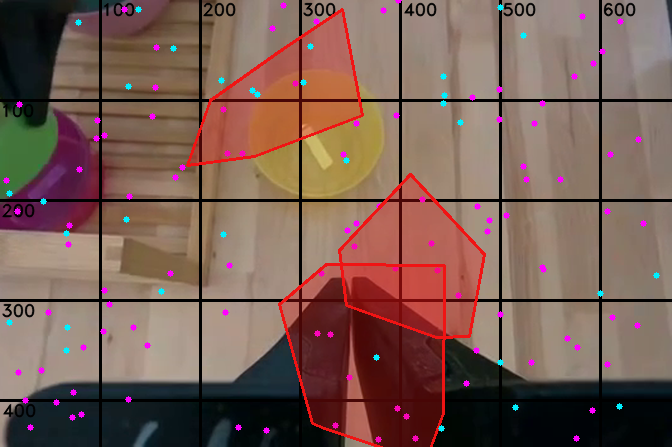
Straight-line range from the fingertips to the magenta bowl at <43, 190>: 0.352 meters.
